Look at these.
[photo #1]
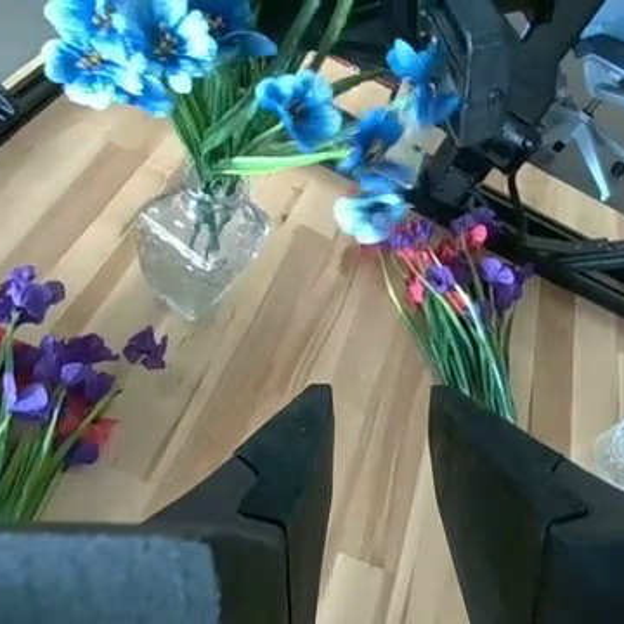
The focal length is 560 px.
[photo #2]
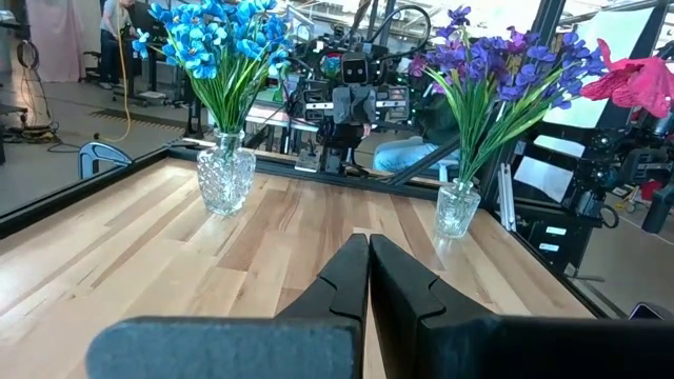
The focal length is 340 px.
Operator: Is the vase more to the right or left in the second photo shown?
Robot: right
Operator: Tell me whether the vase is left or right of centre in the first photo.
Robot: left
